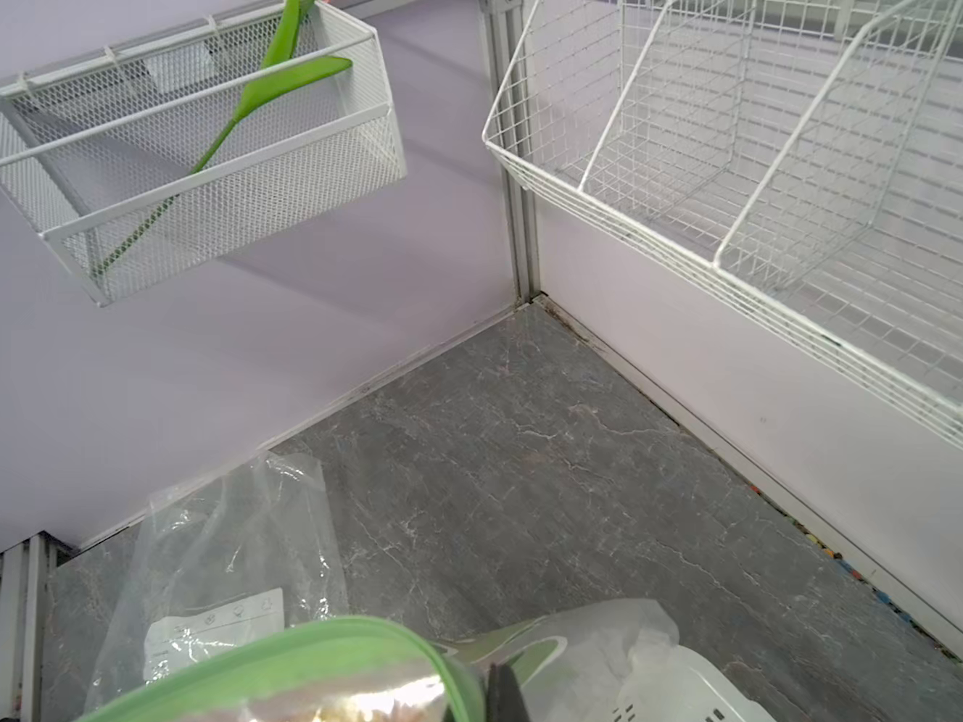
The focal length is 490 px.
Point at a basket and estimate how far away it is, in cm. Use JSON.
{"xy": [168, 225], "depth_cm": 36.0}
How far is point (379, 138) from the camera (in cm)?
40.2
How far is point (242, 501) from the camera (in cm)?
58.9
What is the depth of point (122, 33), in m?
0.404
